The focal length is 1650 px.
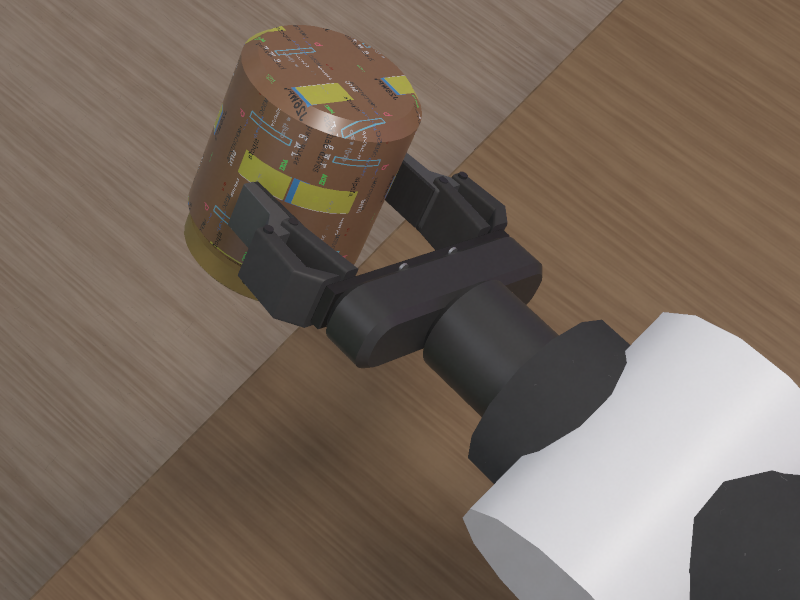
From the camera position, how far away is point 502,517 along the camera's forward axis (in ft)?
2.102

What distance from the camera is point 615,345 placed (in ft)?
2.255

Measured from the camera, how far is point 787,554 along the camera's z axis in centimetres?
61.0

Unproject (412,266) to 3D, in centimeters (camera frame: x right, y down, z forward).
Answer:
(0.5, -1.5, 72.6)

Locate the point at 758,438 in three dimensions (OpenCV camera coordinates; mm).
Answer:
(139, 54, 640)

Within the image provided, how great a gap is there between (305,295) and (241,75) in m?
0.108

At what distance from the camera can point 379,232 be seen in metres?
1.840

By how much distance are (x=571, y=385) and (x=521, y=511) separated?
0.059 m

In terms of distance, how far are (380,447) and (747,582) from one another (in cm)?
36.7

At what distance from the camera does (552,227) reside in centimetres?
100.5

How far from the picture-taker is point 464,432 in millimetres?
952

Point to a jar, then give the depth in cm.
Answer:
[302, 143], 72.0 cm

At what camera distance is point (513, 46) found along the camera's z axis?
6.344ft

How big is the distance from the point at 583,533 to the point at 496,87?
4.360ft

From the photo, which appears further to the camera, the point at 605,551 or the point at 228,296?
the point at 228,296

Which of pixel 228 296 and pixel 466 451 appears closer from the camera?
pixel 466 451

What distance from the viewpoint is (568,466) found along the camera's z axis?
25.40 inches

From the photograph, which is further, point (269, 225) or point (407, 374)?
point (407, 374)
